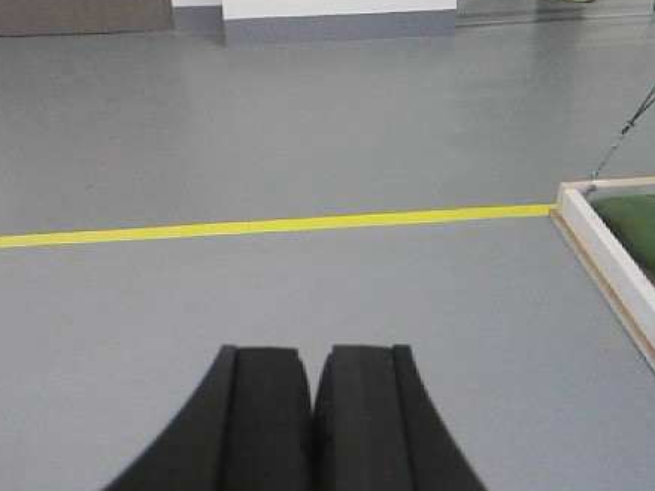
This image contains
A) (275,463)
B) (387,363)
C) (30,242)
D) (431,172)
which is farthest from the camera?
(431,172)

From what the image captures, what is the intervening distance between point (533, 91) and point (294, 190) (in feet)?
3.34

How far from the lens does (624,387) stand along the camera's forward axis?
1.35 meters

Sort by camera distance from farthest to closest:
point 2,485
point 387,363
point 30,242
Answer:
point 30,242 → point 2,485 → point 387,363

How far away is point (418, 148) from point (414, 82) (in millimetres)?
519

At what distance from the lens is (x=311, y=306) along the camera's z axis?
1.57 m

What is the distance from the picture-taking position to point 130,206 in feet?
6.41

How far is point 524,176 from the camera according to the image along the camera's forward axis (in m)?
2.02

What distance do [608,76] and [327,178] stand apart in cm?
121.3

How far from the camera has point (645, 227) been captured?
1.62 m

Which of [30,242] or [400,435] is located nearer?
[400,435]

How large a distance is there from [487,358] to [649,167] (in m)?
0.98

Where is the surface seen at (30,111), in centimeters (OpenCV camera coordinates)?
(-102.2, -46.3, 252.0)

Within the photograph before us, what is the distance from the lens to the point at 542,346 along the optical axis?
1444mm

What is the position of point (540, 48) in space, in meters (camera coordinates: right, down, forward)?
(0.831, -0.770, 2.871)

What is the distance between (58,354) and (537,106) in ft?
5.51

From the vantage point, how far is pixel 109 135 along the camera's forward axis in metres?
2.34

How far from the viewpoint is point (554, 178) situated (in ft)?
6.60

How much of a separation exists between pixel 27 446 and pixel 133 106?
4.931ft

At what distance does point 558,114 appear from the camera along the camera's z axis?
7.723 feet

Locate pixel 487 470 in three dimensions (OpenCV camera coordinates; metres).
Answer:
(0.254, 0.359, 1.207)

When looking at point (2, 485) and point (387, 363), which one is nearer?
point (387, 363)

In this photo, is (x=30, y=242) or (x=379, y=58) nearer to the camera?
(x=30, y=242)
